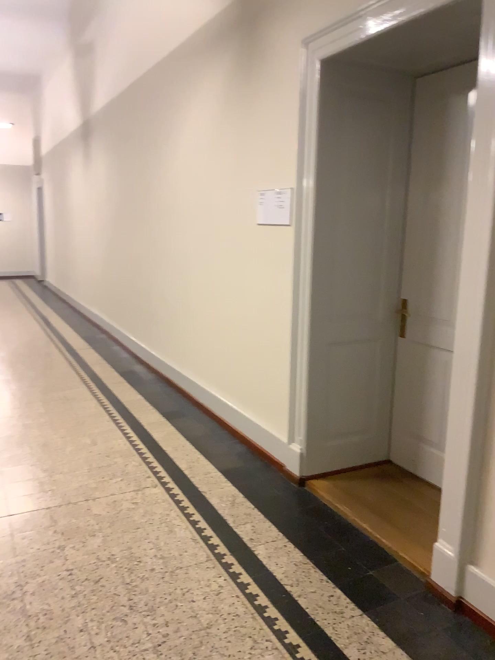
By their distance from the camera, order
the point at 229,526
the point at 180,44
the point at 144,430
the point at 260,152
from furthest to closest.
the point at 180,44 → the point at 144,430 → the point at 260,152 → the point at 229,526

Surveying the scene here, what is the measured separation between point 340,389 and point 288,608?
1394mm

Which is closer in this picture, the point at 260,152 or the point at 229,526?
the point at 229,526

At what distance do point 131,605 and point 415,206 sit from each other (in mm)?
2487

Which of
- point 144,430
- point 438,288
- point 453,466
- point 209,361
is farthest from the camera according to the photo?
point 209,361

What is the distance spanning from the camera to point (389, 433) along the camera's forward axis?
136 inches

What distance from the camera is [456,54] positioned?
2.70 metres

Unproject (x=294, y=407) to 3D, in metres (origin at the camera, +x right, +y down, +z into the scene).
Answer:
(0.28, 0.49, 3.19)

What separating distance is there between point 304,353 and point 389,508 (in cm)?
94

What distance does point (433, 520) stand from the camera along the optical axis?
9.20 feet

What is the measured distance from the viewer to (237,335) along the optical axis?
3859 millimetres

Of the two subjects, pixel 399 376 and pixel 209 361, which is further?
pixel 209 361

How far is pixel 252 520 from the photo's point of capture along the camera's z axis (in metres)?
2.84

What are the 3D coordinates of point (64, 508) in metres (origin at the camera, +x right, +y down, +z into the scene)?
(-0.97, 0.99, 2.93)

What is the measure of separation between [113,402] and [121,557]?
2254mm

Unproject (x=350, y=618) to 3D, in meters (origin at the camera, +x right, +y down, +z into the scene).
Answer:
(0.41, 1.15, 2.14)

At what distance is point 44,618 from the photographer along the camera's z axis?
212 cm

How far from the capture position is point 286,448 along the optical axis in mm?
3295

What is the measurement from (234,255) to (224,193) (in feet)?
1.59

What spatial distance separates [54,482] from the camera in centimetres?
323

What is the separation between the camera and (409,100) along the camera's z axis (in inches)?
123

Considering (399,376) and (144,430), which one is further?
(144,430)

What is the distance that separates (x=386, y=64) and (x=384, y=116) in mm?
282
